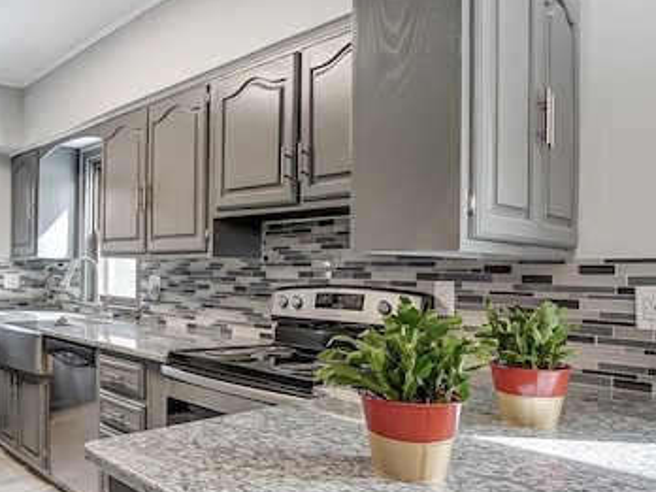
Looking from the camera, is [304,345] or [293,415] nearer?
[293,415]

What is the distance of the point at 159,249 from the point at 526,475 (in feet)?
7.11

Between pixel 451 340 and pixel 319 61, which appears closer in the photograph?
pixel 451 340

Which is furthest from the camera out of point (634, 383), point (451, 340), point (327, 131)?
point (327, 131)

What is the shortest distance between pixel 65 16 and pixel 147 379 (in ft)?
6.88

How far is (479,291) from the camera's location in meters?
1.96

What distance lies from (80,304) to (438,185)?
3417 millimetres

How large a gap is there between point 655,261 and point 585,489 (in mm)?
949

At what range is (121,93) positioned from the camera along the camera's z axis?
311 cm

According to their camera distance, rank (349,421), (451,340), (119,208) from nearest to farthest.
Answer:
1. (451,340)
2. (349,421)
3. (119,208)

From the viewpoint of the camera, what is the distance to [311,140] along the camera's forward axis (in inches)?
82.8

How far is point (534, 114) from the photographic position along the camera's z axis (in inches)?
63.4

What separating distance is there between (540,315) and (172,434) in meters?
0.82

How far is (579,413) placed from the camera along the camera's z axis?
1461 millimetres

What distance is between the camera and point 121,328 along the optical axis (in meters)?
3.16

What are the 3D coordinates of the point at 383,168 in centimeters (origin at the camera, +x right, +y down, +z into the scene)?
(14, -20, 154)

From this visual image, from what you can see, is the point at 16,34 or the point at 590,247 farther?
the point at 16,34

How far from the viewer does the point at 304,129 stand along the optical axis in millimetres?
2126

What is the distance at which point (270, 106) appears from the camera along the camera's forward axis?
88.7 inches

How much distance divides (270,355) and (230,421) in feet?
3.24

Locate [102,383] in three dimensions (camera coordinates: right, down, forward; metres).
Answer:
(-1.05, 0.64, 2.56)

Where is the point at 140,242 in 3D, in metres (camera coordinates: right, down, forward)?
(-0.97, -0.02, 2.88)

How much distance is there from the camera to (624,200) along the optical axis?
1.76m
